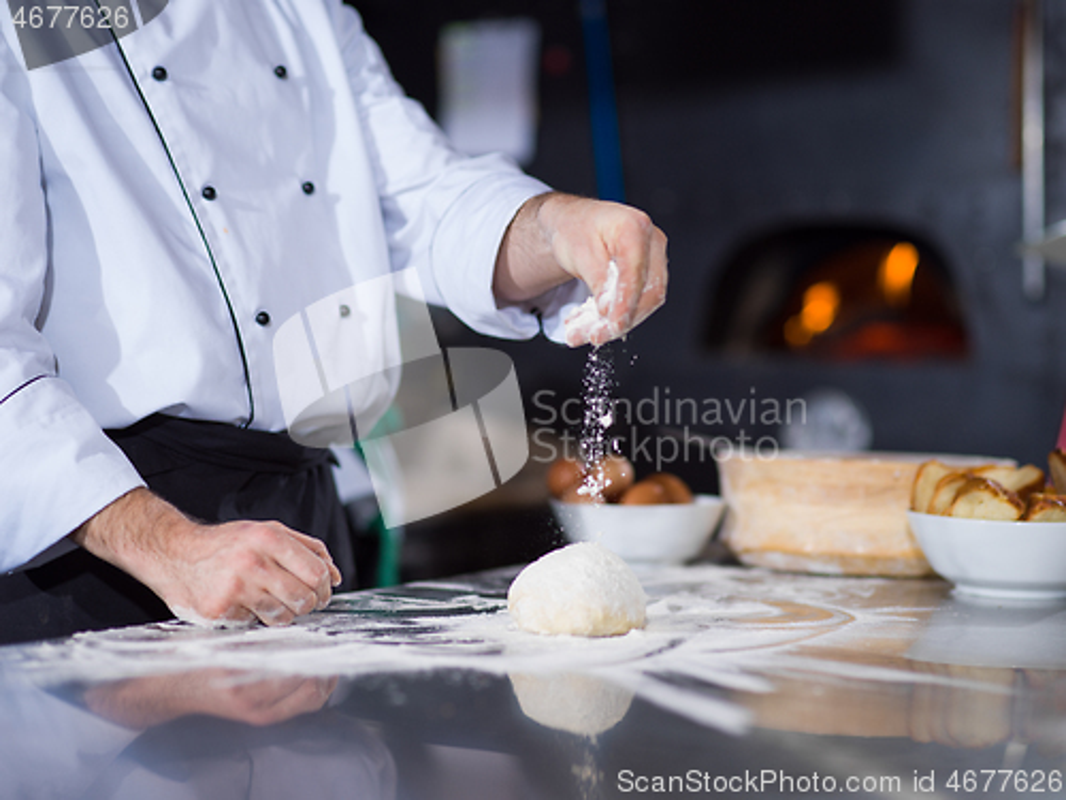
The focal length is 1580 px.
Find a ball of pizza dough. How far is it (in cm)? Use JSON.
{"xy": [578, 594], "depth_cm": 114.0}
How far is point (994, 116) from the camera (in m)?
3.109
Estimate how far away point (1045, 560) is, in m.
1.258
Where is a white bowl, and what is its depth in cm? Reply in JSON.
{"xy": [644, 528], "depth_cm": 142.5}
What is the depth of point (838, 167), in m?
3.293
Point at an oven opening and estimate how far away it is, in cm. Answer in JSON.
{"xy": [838, 297], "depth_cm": 353.0}
